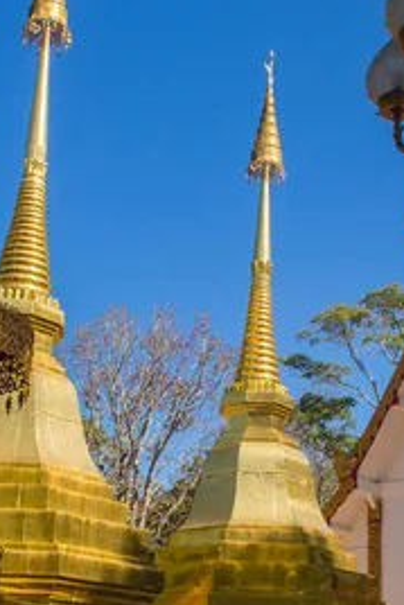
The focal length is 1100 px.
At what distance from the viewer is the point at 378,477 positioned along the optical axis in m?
22.6

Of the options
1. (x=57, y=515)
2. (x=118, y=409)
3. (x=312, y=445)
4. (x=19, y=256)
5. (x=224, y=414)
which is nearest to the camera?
(x=57, y=515)

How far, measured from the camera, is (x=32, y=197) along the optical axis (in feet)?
55.4

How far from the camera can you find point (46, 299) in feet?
53.4

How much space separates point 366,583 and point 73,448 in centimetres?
566

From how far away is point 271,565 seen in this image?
56.3 feet

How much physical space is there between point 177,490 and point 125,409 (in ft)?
10.5

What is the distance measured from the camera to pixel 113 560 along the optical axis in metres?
14.2

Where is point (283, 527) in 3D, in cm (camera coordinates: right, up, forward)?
(133, -368, 1777)

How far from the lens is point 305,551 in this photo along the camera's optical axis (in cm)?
1733

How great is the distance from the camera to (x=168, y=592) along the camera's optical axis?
17.6m

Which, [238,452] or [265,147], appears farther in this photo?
[265,147]

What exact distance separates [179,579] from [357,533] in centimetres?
610

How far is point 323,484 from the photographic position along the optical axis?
116 ft

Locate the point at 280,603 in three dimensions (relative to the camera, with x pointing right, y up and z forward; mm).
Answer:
(1215, -4644, 16607)

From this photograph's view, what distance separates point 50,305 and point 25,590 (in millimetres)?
4504

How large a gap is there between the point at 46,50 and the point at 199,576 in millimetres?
8827

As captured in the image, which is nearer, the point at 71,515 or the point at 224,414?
the point at 71,515

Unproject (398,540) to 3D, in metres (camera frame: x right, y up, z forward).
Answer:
(3.96, -4.80, 21.79)

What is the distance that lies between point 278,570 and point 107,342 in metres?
13.1

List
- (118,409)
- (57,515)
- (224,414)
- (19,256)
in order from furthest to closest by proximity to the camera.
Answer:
1. (118,409)
2. (224,414)
3. (19,256)
4. (57,515)

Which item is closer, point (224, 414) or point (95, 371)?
point (224, 414)

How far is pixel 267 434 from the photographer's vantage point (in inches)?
760
